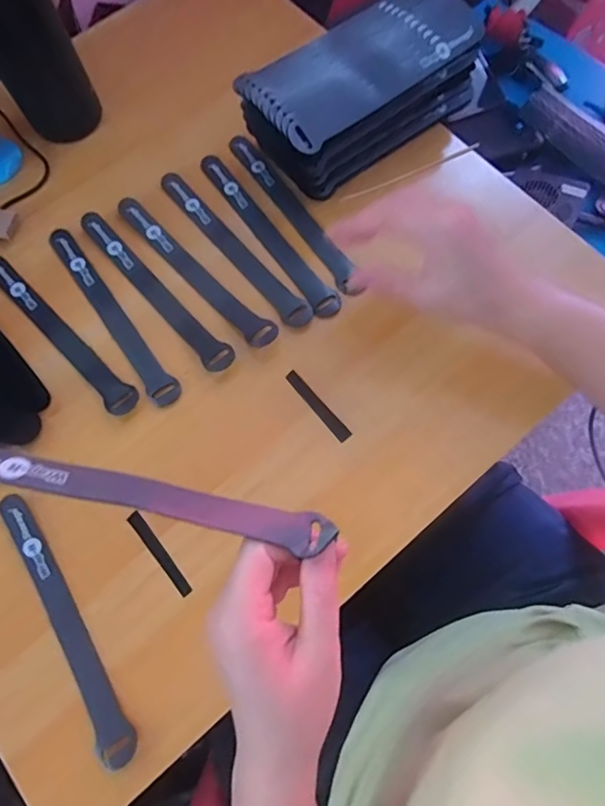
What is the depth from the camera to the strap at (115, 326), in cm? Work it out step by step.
Opposite edges: (51, 234), (174, 403)
Physical size across the line of sight ≈ 17.4 cm
Size in pixels = √((174 − 51)² + (403 − 234)²) = 209 px
Focal length ≈ 500 px
Distance from the camera = focal length × physical size ÷ size in pixels = 500 × 17.4 ÷ 209 = 41.6 cm
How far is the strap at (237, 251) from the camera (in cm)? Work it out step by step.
Opposite edges: (162, 179), (307, 325)
Physical size across the line of sight ≈ 17.8 cm
Size in pixels = √((307 − 162)² + (325 − 179)²) = 206 px
Distance from the camera = focal length × physical size ÷ size in pixels = 500 × 17.8 ÷ 206 = 43.2 cm
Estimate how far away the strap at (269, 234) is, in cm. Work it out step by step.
Opposite edges: (209, 156), (334, 314)
Physical size across the line of sight ≈ 17.6 cm
Size in pixels = √((334 − 209)² + (314 − 156)²) = 201 px
Distance from the camera = focal length × physical size ÷ size in pixels = 500 × 17.6 ÷ 201 = 43.8 cm
